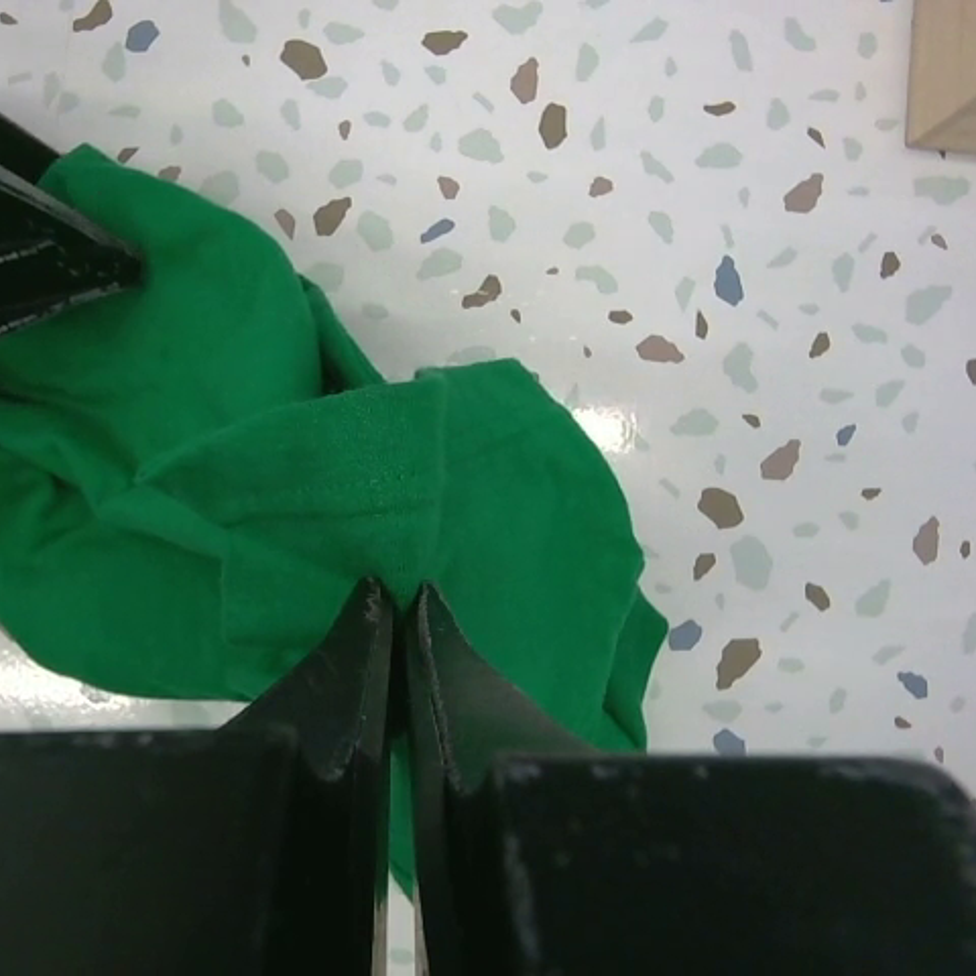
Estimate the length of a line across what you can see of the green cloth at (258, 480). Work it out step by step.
Real size ≈ 16.2 cm
Edge pixels: (146, 694), (340, 325)
Apparent size = sqrt((340 - 146)^2 + (694 - 325)^2) = 417 px
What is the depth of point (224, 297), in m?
0.29
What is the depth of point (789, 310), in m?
0.35
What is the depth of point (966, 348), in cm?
35.4
